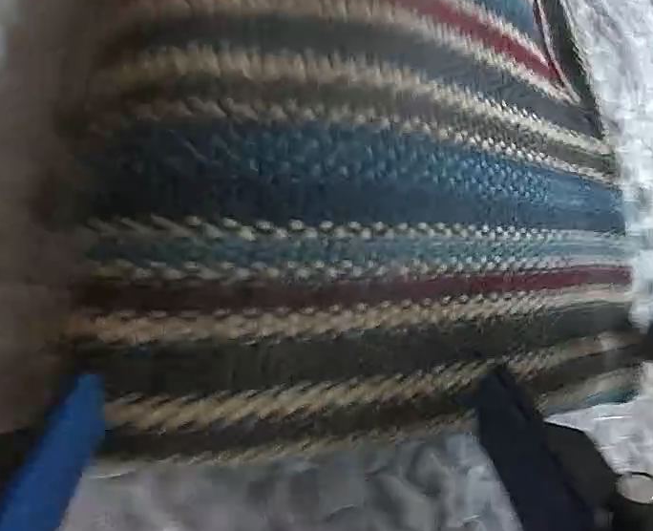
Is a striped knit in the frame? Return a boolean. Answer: True
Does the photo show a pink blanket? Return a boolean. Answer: False
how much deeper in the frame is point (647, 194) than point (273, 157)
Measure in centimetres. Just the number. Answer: 23
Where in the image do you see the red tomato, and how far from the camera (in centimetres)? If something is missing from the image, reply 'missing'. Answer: missing
